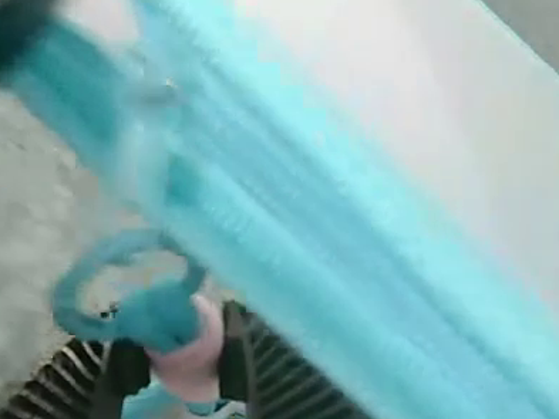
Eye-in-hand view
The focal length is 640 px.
The distance from the camera to pixel [398, 343] comes out to 103 mm.
Between pixel [70, 193] and pixel [347, 270], the one lying at greater depth is pixel [70, 193].
Of the two, pixel [26, 151] and pixel [325, 325], the one nearest the camera is pixel [325, 325].
Of pixel [16, 246] and pixel [98, 338], the camera is farther from pixel [16, 246].
